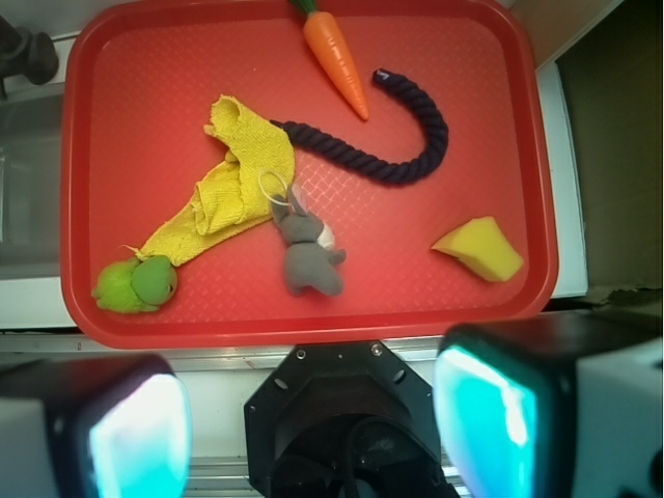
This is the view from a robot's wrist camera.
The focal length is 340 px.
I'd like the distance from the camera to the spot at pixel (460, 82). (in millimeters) 304 millimeters
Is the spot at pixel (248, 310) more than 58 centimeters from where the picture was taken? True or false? False
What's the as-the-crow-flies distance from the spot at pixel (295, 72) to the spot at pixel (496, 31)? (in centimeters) 19.4 centimeters
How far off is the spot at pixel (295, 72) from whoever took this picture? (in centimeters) 30.3 centimeters
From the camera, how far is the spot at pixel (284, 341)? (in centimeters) 28.7 centimeters
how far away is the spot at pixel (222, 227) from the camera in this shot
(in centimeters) 29.3 centimeters
